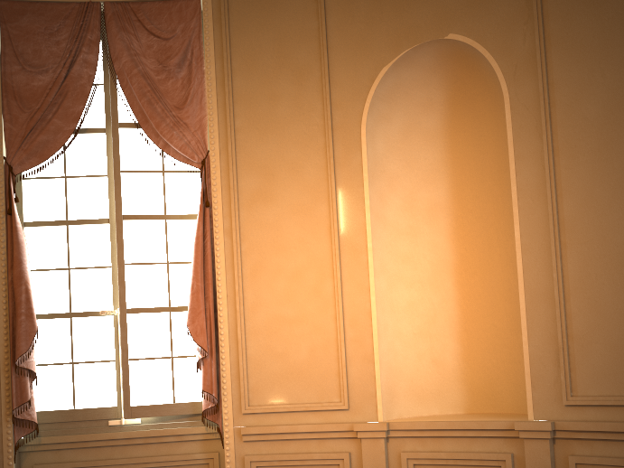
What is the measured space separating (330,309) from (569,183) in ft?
5.31

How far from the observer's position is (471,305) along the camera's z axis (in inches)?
198

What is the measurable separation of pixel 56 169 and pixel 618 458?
3945mm

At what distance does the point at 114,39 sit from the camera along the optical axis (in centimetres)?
545

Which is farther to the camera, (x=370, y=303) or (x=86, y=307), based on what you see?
(x=86, y=307)

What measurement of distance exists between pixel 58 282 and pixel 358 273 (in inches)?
79.9

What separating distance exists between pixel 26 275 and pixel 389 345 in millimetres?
2303

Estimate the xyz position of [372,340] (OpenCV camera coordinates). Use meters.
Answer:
(0.37, 0.65, 4.85)

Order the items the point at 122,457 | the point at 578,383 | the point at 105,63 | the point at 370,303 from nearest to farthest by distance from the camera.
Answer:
1. the point at 578,383
2. the point at 370,303
3. the point at 122,457
4. the point at 105,63

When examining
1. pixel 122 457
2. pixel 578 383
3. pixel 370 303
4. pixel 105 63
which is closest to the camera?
pixel 578 383

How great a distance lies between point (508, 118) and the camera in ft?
14.9

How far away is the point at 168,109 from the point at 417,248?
74.0 inches

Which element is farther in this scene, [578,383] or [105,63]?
[105,63]

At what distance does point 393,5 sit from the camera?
16.6 feet

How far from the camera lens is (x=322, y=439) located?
16.0 ft

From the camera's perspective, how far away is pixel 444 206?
17.0ft

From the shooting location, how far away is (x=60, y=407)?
5251 millimetres

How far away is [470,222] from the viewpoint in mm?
5103

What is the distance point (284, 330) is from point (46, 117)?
6.77 feet

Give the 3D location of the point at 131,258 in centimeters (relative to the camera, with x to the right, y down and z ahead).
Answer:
(-120, 17, 534)

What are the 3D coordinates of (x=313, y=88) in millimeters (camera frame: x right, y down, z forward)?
(13, -922, 5208)

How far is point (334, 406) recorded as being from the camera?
487 centimetres
